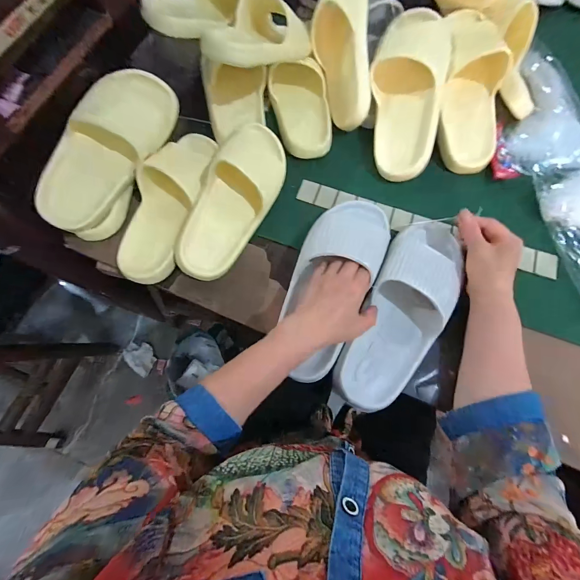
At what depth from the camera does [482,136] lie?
1.498ft

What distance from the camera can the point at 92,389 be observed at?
2.894 ft

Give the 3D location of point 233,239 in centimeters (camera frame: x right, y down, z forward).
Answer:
(-8.4, -7.5, 43.0)

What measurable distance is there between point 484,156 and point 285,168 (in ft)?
1.029

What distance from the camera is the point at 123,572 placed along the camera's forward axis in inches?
6.43

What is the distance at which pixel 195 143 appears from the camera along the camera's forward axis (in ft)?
1.593

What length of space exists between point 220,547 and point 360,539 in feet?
0.313

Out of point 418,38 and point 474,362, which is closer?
point 474,362

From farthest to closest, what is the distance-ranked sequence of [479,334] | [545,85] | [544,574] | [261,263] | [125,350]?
[125,350] > [545,85] > [261,263] > [479,334] > [544,574]

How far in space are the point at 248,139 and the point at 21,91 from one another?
0.270 metres

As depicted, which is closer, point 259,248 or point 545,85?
point 259,248

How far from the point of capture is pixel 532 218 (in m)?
0.434

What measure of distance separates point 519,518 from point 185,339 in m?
0.607

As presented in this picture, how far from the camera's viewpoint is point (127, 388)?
945 millimetres

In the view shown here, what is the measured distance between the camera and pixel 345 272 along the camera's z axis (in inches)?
14.15

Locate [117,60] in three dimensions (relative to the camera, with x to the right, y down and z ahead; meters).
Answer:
(-0.257, -0.342, 0.434)

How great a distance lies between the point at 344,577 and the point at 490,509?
0.176 metres

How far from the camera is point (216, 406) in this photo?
0.296 meters

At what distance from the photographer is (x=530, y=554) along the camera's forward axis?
0.229 meters

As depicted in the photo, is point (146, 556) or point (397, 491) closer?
point (146, 556)

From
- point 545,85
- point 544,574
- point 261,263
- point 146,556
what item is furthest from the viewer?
point 545,85

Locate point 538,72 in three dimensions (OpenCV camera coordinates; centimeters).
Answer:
(43.5, -38.2, 50.7)

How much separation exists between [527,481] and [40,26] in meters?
0.705
